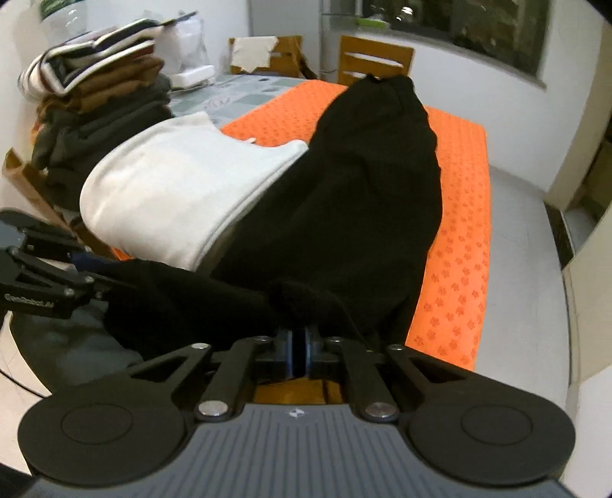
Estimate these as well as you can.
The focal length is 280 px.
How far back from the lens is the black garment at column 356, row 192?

39.8 centimeters

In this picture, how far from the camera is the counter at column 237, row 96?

79.0 centimeters

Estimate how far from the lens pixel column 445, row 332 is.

28.0 centimeters

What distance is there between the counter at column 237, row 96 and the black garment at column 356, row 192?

63.4 centimeters

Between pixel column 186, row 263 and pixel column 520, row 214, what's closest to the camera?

Pixel column 186, row 263

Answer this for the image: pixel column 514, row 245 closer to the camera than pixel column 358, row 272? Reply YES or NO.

NO

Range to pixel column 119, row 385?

5.6 centimeters

